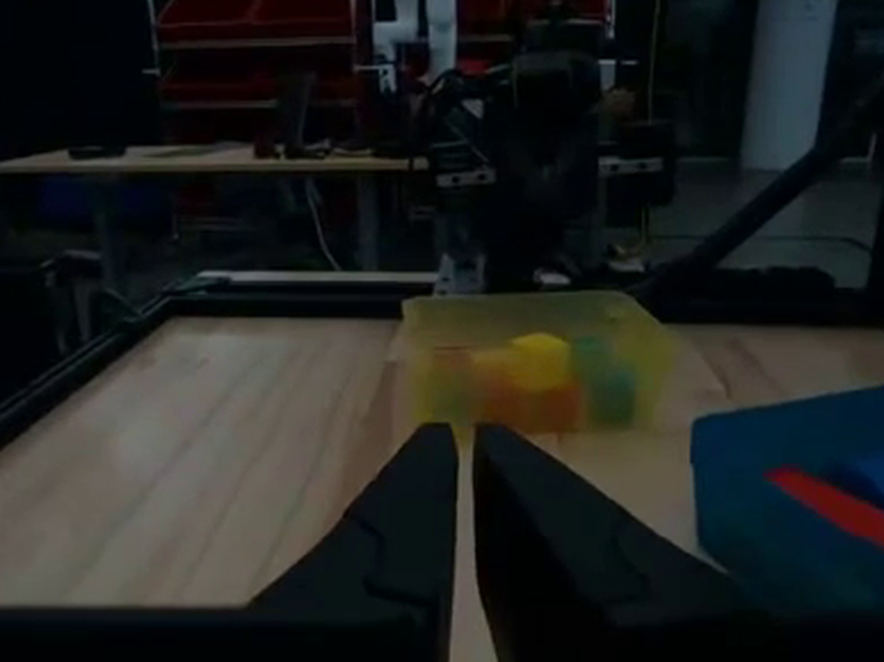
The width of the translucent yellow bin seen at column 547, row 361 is 19 cm.
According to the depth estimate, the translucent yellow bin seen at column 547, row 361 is 51 cm from the camera.
